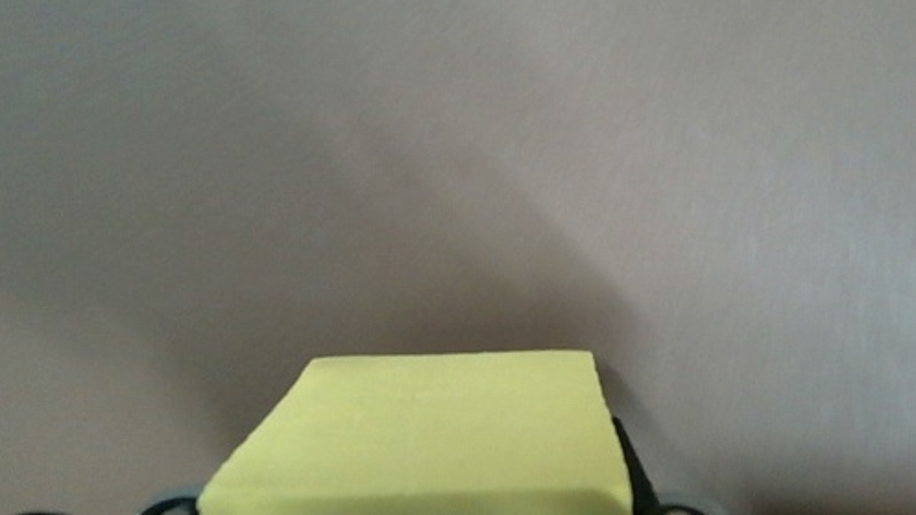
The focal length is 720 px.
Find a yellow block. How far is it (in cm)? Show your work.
Pixel: (412, 493)
Opposite edges: (204, 491), (628, 491)
Size in pixels = 628 - 204 = 424 px
Real size ≈ 6.3 cm
Distance from the camera = focal length * real size / size in pixels = 720 * 6.3 / 424 = 10.7 cm
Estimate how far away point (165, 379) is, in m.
0.181
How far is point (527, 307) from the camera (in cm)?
17.0
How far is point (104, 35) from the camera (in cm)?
17.1
